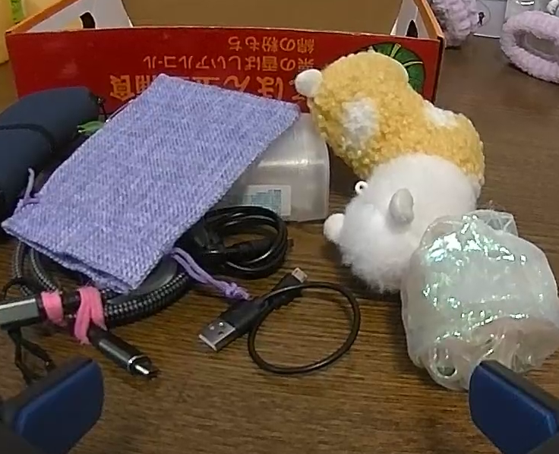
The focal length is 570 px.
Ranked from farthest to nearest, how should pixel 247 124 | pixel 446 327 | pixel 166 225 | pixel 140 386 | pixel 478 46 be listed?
pixel 478 46
pixel 247 124
pixel 166 225
pixel 140 386
pixel 446 327

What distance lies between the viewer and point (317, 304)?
0.253m

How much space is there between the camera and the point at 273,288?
0.261 meters

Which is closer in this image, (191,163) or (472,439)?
(472,439)

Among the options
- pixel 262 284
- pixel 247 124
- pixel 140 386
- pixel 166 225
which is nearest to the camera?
pixel 140 386

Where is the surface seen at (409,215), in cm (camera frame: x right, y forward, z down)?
(5.2, 22.4, -0.4)

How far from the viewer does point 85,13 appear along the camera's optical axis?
50.4 cm

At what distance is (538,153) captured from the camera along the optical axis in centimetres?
38.0

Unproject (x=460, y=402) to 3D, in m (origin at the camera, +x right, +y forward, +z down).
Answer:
(0.071, 0.207, 0.069)

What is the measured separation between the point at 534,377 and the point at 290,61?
0.851 feet

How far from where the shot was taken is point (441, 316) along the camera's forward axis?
0.627 ft

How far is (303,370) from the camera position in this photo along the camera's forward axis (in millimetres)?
219

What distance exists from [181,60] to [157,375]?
243mm

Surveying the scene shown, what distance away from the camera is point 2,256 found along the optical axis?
276 millimetres

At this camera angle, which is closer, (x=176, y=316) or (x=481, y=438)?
(x=481, y=438)

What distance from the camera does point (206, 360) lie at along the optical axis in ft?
0.738

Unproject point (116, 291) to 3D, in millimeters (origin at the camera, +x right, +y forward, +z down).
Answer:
(-69, 232, 27)

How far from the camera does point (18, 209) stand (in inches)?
10.34

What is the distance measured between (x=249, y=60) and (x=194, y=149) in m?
0.129

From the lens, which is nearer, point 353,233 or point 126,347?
point 126,347

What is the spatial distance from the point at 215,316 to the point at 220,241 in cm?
3.6

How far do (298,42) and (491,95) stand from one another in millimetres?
203

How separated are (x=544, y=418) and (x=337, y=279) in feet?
0.567
